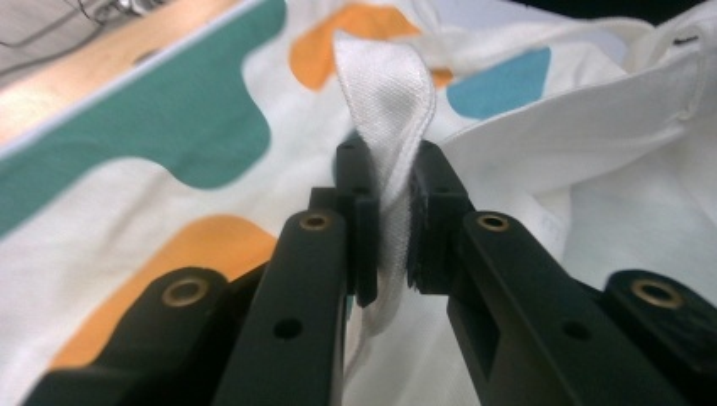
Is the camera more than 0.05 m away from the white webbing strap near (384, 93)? Yep.
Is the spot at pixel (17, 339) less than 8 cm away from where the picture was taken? Nope.
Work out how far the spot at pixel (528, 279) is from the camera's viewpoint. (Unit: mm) 60
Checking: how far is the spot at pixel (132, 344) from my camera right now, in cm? 5.1
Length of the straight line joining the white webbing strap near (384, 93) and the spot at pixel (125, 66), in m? 0.341
